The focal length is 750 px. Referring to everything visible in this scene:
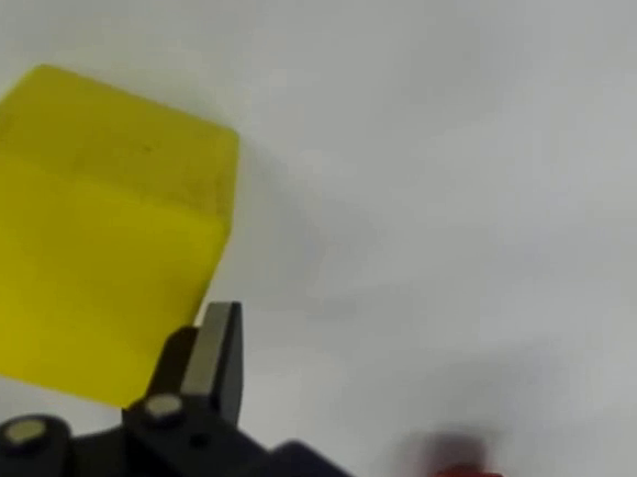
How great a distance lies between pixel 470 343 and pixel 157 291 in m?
0.105

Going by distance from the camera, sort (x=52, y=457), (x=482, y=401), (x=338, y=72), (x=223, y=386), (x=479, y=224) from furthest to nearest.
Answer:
(x=482, y=401)
(x=479, y=224)
(x=338, y=72)
(x=223, y=386)
(x=52, y=457)

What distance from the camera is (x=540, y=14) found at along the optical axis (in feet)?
0.565

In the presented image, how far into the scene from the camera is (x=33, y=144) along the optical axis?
5.36 inches

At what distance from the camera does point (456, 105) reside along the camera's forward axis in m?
0.181

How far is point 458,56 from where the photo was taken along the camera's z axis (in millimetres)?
176

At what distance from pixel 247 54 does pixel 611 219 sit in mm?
103

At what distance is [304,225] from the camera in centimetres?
19.4

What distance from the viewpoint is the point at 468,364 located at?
21.8 cm

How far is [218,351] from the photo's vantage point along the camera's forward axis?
134 mm

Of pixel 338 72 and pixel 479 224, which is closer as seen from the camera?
pixel 338 72

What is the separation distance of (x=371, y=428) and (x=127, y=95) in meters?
0.122

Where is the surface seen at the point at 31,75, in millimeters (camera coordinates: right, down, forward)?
(-63, -36, 163)

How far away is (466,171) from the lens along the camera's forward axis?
0.622 feet

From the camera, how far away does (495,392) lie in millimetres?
223

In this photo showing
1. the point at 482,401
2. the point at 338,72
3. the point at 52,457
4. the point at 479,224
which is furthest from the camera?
the point at 482,401

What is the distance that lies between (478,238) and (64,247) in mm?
108

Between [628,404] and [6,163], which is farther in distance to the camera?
[628,404]

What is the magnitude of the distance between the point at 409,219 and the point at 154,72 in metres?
0.073

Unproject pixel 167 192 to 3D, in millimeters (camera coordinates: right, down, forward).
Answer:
(-28, -9, 139)

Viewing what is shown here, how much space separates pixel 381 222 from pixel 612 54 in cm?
6.7

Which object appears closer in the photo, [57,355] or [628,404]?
[57,355]

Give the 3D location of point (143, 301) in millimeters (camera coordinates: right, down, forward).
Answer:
(-34, 12, 143)
